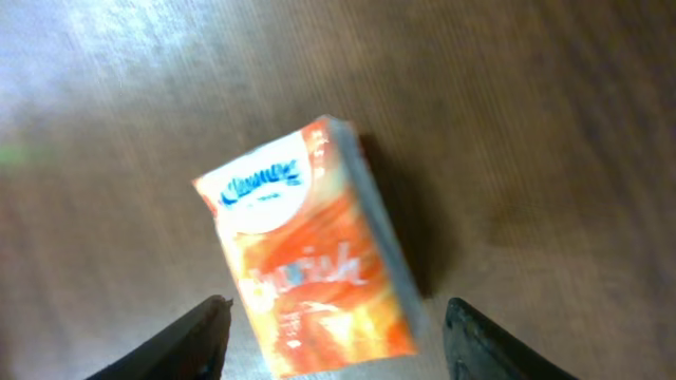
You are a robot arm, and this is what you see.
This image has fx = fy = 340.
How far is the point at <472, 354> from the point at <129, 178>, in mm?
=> 152 millimeters
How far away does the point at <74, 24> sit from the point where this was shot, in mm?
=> 152 millimeters
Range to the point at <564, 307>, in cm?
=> 11.2 centimeters
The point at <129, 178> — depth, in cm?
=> 15.4 centimeters
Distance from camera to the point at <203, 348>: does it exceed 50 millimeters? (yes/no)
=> Yes
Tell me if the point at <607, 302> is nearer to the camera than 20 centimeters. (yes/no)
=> Yes
